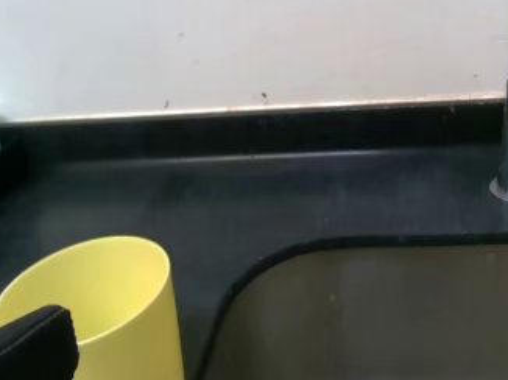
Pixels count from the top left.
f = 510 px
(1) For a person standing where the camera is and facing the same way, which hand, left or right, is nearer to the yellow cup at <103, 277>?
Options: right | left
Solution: left
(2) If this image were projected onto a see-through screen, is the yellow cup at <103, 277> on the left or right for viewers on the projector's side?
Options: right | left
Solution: left
